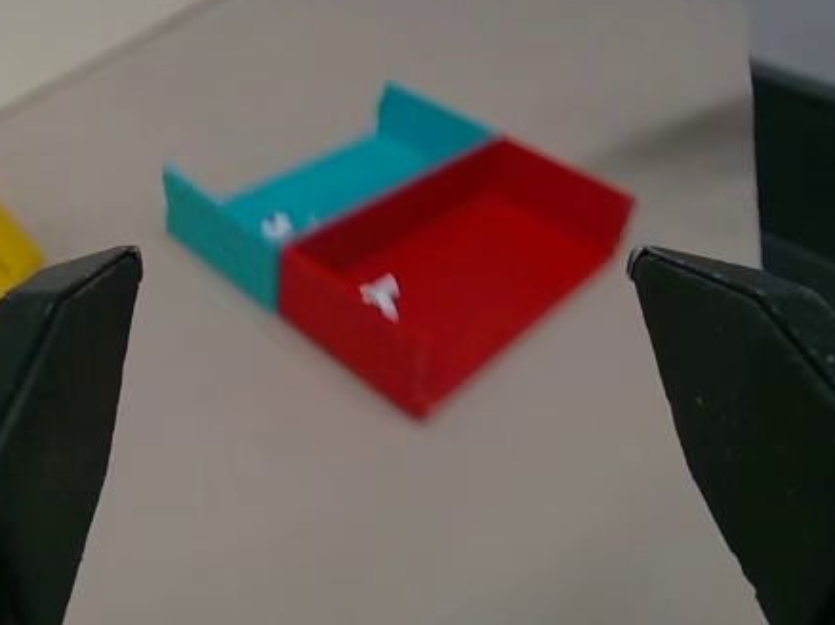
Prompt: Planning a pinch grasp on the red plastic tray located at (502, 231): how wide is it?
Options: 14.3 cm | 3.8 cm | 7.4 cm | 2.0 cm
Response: 7.4 cm

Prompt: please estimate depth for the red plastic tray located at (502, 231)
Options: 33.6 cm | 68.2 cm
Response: 33.6 cm

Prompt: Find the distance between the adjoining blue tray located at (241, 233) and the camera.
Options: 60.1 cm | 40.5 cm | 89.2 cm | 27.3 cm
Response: 27.3 cm

